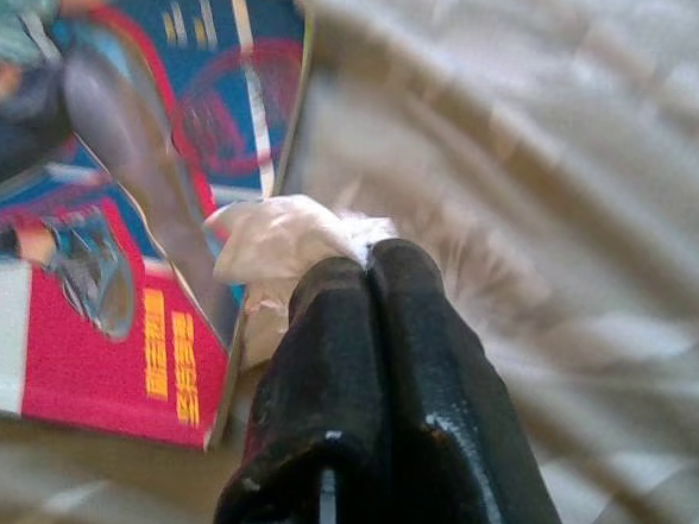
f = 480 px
<question>Distance of the surface at (492, 223) from the lens?</question>
<answer>5.9 inches.</answer>
<question>From this vantage point, how far off is the crumpled tissue located at (277, 240)?</question>
<answer>5.1 inches.</answer>
<question>The surface at (635, 232) is how far from the camera?</question>
<answer>5.9 inches.</answer>
<question>How long would a straight line from the surface at (477, 52) to the crumpled tissue located at (277, 240) be?</question>
<answer>4.0 inches.</answer>
<question>Camera-to-surface at (373, 177) range?</question>
<answer>6.0 inches.</answer>
<question>Distance between the surface at (11, 183) and the surface at (56, 256) please</question>
<answer>1.1 inches.</answer>
<question>Straight-line distance, the surface at (492, 223) to the surface at (634, 265)?</question>
<answer>1.8 inches.</answer>
<question>The surface at (477, 52) or the surface at (11, 183): which one is farther away from the camera?</question>
<answer>The surface at (477, 52).</answer>
